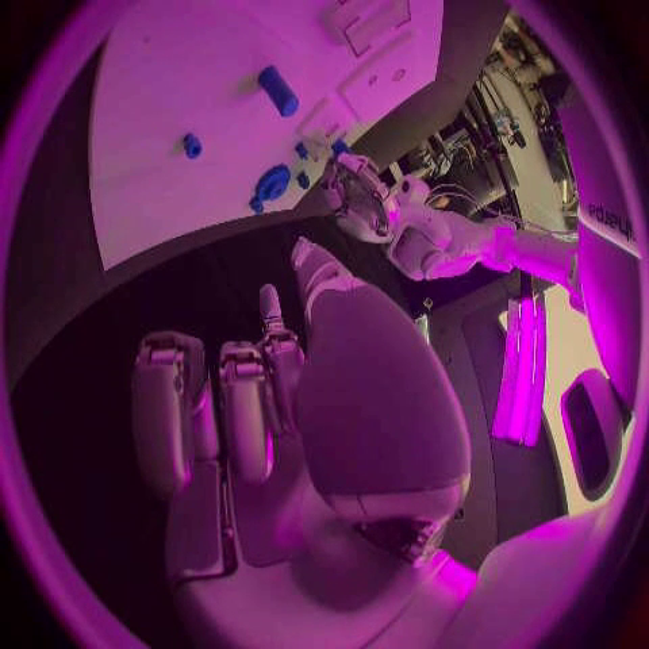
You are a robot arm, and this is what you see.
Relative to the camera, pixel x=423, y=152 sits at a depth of 116.3 centimetres.
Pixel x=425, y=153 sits 116.0 centimetres from the camera.
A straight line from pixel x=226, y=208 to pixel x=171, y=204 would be 10.2 centimetres long.
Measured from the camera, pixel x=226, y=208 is 23.5 centimetres away.
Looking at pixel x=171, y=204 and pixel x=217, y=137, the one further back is pixel x=171, y=204.
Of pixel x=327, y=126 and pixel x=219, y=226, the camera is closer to pixel x=327, y=126.
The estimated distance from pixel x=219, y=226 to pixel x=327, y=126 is 21.6 centimetres.
